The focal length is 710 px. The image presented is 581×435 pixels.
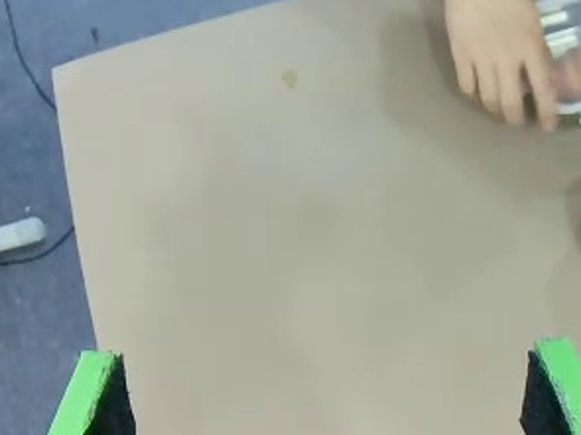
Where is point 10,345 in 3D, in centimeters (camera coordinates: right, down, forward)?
(-66.7, 31.1, 160.4)

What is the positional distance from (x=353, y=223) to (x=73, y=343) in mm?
1094

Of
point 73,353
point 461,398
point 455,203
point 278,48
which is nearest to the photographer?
point 461,398

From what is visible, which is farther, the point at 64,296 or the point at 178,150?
the point at 64,296

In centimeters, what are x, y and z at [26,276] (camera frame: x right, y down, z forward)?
(-64.0, 14.9, 165.5)

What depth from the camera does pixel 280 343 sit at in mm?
671

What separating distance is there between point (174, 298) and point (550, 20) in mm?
493

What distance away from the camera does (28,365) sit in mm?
1586

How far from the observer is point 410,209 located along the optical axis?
0.703m

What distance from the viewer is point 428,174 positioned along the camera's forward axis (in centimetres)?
71.3

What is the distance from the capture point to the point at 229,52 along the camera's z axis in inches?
30.48

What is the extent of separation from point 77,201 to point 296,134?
240 millimetres

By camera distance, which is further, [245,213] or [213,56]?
[213,56]

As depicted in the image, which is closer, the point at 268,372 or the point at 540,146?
the point at 268,372

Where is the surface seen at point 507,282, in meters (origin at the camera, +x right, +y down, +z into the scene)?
(0.210, 0.065, 0.673)

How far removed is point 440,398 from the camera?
25.35 inches

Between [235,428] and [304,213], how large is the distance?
0.720 ft

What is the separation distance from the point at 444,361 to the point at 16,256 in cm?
130.6

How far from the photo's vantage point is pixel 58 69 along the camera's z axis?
783 millimetres

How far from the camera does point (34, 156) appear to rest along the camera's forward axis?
1751 millimetres

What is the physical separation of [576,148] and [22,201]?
139.9cm

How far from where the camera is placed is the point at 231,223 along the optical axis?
71.0 cm

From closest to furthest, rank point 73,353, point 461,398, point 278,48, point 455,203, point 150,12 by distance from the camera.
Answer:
point 461,398 → point 455,203 → point 278,48 → point 73,353 → point 150,12
